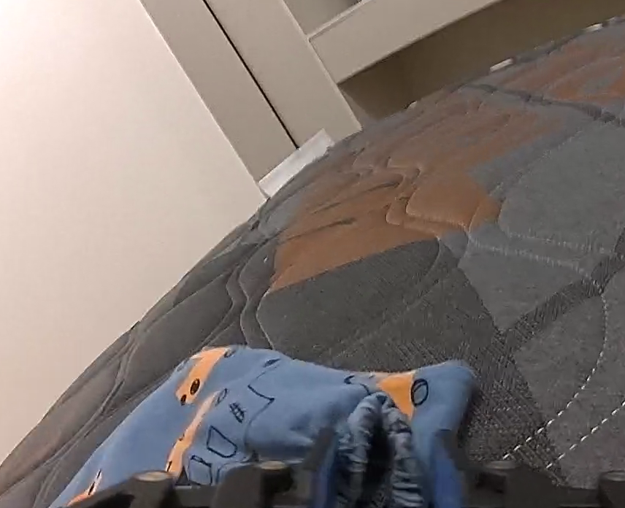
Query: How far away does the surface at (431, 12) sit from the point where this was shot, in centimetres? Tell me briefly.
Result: 158 centimetres from the camera.
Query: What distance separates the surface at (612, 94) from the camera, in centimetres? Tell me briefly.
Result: 50 centimetres from the camera.
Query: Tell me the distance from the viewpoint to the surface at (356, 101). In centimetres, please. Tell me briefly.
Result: The surface at (356, 101) sits about 192 centimetres away.
